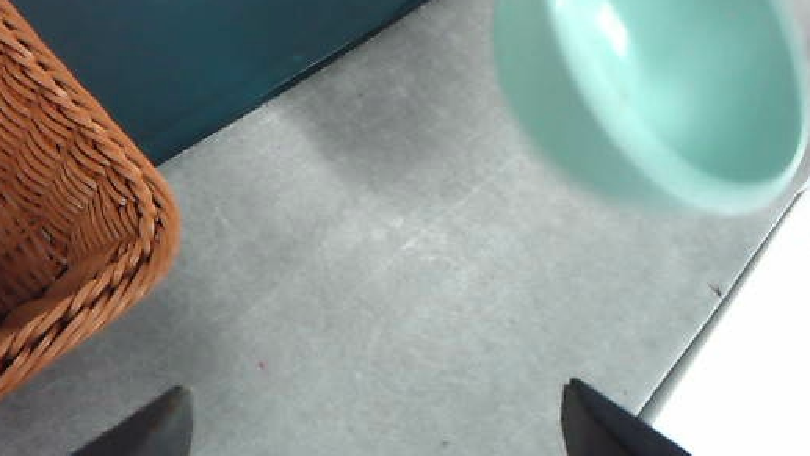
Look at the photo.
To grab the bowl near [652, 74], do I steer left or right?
right

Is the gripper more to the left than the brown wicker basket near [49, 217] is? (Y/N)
N

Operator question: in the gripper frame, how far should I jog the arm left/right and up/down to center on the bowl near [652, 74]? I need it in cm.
right by 11.0 cm, then up by 2.9 cm

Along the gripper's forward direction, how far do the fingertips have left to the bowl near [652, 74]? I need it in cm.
19.1 cm

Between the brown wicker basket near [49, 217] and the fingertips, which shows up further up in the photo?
the brown wicker basket near [49, 217]

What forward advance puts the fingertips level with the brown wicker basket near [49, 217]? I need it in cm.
17.1 cm

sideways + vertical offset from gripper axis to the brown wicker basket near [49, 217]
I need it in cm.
left by 13.6 cm, then down by 2.5 cm

